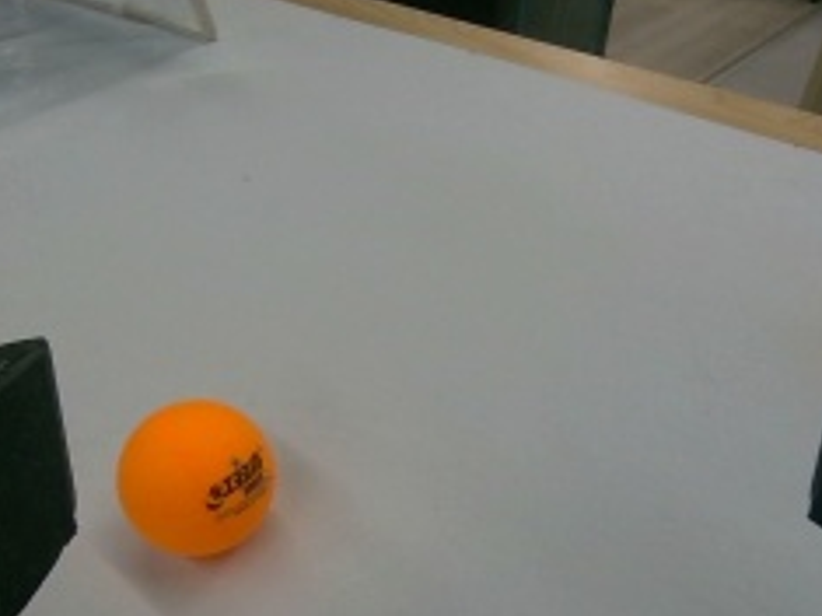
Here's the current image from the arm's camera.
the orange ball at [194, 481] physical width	4 centimetres.
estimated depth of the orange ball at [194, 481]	18 centimetres.
